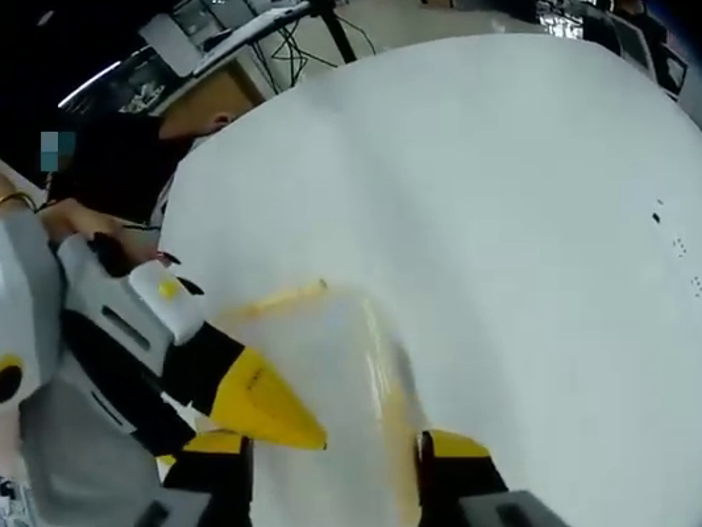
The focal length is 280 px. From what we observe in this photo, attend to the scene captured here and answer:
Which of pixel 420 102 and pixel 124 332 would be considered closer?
pixel 124 332

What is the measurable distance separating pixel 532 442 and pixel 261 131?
501 millimetres

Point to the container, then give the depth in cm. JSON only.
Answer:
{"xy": [324, 356], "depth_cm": 19.7}

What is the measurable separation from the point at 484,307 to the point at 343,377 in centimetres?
11.2

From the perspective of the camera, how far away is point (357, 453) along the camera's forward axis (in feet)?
0.510

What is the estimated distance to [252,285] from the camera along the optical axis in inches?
9.83

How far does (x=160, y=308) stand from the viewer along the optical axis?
7.4 cm

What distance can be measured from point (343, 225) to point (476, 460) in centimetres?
21.0

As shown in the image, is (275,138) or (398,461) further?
(275,138)

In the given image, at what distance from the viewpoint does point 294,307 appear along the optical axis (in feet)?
0.734

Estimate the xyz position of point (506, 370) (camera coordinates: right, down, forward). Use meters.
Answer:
(0.104, 0.067, 0.153)

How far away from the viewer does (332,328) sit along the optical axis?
205 millimetres

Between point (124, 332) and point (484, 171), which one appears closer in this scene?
point (124, 332)

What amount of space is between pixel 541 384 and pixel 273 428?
167 mm

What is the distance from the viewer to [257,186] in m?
0.321

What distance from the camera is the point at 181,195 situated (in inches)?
15.67

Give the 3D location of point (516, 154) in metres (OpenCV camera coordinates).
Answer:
(0.166, -0.114, 0.229)

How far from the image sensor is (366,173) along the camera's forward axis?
27.0cm
